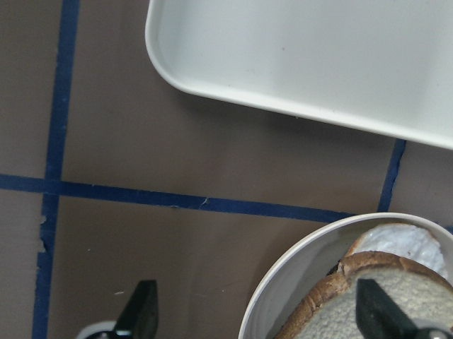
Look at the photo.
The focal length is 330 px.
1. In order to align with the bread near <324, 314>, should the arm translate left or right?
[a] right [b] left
[a] right
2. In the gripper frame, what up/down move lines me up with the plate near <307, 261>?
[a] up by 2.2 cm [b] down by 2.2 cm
[b] down by 2.2 cm
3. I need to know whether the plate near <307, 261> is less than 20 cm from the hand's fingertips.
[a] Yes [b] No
[a] Yes
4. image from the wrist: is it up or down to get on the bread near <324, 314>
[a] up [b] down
[b] down
